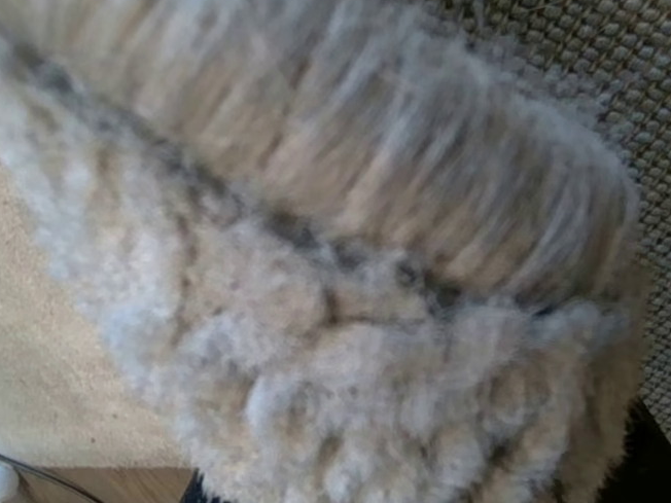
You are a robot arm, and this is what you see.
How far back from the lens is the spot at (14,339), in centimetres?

58.8 cm

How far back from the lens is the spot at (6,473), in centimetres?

80.4 cm

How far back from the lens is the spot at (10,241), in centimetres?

49.6 cm

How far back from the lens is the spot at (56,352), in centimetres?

57.2 cm

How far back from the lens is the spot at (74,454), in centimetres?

68.8 cm

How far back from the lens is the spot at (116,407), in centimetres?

59.7 cm

